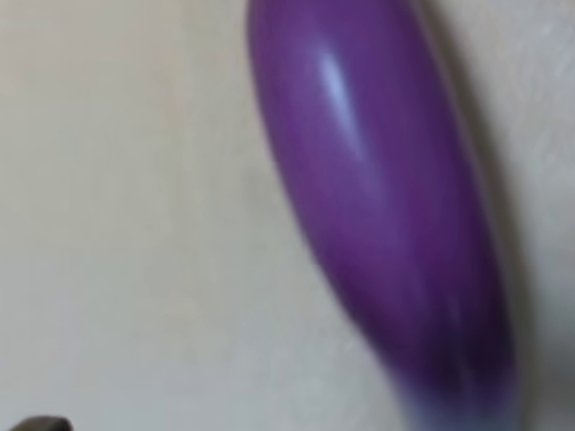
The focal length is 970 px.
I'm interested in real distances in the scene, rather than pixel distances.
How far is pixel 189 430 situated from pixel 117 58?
0.300ft

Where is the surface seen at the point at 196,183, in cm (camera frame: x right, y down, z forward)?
(-2.1, -0.8, 23.1)

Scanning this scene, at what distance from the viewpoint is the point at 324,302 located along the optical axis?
0.237 metres

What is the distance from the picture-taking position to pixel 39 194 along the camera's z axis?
0.762 ft

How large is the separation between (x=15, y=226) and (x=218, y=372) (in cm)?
5.9

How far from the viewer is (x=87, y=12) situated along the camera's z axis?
226mm

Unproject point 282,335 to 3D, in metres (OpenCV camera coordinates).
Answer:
(-0.001, 0.030, 0.240)

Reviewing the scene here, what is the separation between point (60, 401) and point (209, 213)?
0.190 ft

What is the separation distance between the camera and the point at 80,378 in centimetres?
23.9

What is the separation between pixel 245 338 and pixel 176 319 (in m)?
0.017

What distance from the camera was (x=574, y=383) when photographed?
223 millimetres

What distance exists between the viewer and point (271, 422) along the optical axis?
24.4 centimetres

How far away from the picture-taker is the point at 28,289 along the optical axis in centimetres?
23.5

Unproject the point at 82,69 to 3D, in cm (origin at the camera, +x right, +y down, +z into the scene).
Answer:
(-4.6, -3.3, 22.7)

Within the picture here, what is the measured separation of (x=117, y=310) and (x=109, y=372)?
1.6cm

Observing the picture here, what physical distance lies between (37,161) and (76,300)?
34 mm

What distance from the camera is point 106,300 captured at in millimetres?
237

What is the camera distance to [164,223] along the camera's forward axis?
0.769ft
